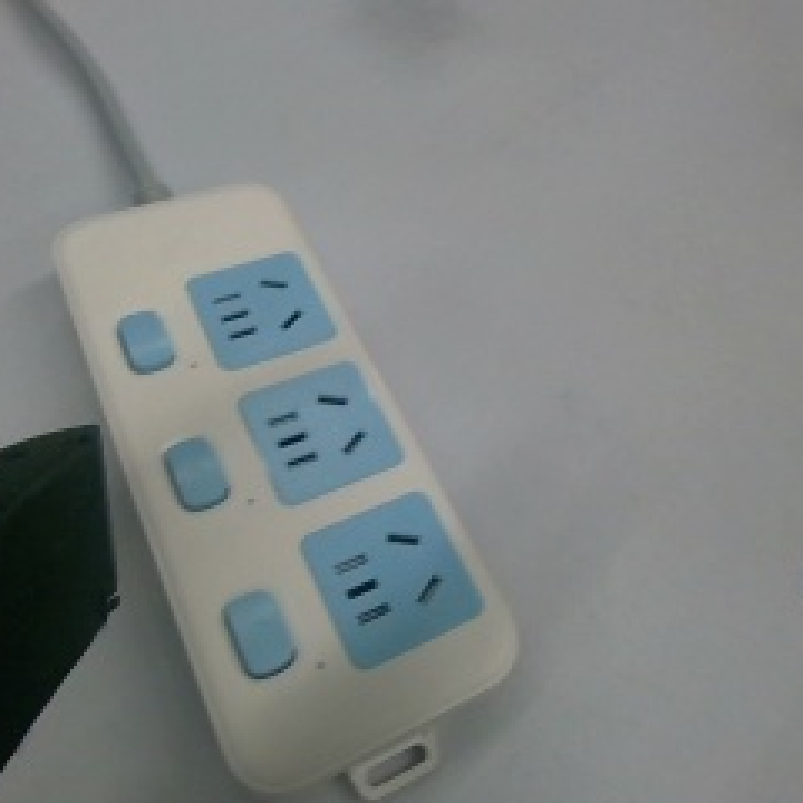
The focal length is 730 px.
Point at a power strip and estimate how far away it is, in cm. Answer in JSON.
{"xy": [349, 630], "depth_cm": 17.0}
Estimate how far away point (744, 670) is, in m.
0.21
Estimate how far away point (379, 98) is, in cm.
30.8
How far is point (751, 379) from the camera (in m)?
0.26
